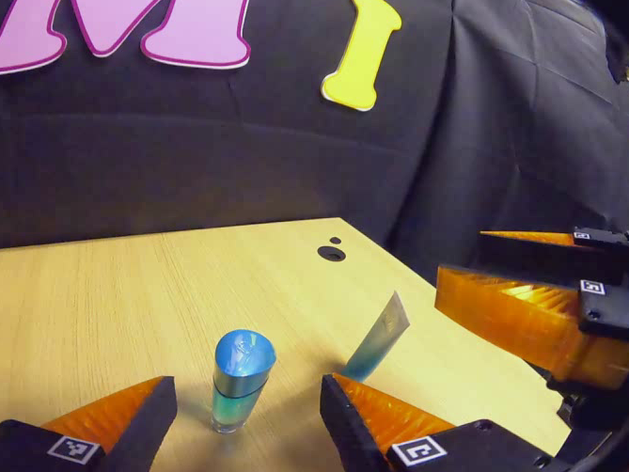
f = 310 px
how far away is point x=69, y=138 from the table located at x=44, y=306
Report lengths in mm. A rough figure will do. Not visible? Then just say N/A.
roughly 255 millimeters

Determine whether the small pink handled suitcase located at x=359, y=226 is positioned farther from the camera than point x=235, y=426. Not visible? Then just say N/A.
N/A

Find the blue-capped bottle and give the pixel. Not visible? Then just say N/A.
x=238, y=380

